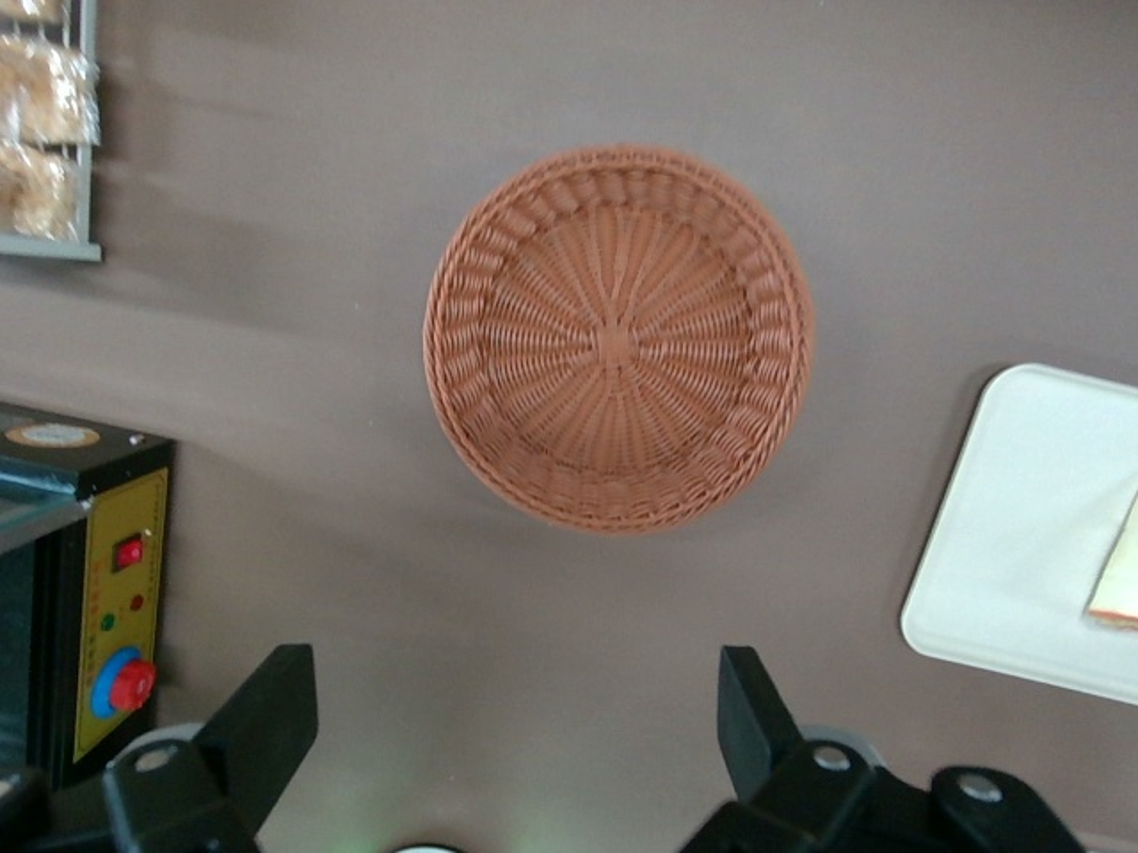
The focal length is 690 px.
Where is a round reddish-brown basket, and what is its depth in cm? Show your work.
Pixel: (617, 336)
Endpoints: (425, 339), (811, 339)
Apparent span = 811 - 425 = 386 px
Real span ≈ 29.1 cm
Depth = focal length * real span / apparent span = 690 * 29.1 / 386 = 52.0 cm
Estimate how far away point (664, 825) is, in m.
0.671
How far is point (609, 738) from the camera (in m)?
0.653
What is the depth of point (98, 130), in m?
0.538
